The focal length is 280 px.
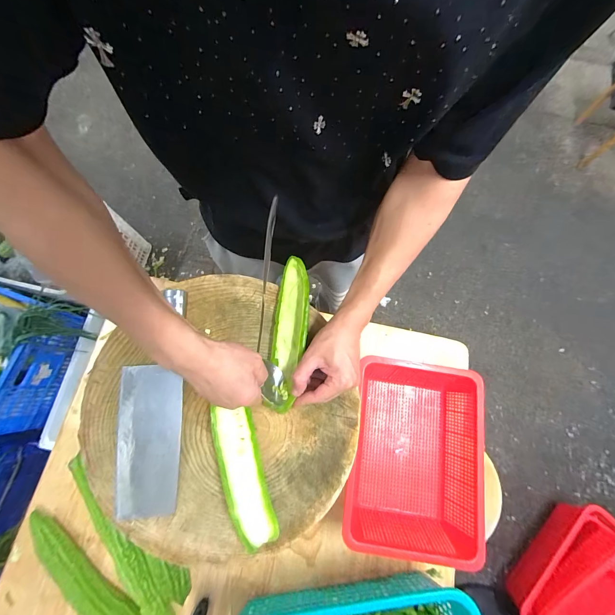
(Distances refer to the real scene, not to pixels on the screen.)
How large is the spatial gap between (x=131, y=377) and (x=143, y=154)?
174.5 cm

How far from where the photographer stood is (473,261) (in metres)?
1.53

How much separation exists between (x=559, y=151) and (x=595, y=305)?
0.98m

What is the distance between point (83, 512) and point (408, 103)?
0.81m

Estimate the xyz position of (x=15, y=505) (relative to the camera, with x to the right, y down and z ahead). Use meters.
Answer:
(-1.190, 0.807, 1.141)

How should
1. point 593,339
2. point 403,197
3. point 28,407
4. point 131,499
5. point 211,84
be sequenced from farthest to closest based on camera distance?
point 593,339, point 28,407, point 131,499, point 403,197, point 211,84

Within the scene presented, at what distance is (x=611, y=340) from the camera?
1.44 m

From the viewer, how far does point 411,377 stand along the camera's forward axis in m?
0.58

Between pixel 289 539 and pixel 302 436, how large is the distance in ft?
0.43

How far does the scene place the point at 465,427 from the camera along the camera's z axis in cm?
52.8

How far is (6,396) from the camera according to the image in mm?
972

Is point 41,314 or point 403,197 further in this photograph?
point 41,314

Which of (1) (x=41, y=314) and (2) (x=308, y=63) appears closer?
(2) (x=308, y=63)

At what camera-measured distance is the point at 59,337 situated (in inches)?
42.08

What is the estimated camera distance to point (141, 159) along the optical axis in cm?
165.0

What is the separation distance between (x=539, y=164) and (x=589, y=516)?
5.913ft

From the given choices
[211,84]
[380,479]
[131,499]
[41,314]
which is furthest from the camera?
[41,314]

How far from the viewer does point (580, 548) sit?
3.369ft

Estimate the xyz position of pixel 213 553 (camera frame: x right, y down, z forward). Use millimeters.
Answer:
(-127, 331, 380)

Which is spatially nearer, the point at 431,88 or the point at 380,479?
the point at 431,88

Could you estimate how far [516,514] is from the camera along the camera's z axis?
46.04 inches

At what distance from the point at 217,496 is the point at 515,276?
1.73m

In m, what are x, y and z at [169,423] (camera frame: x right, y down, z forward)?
(-0.203, 0.172, 0.417)
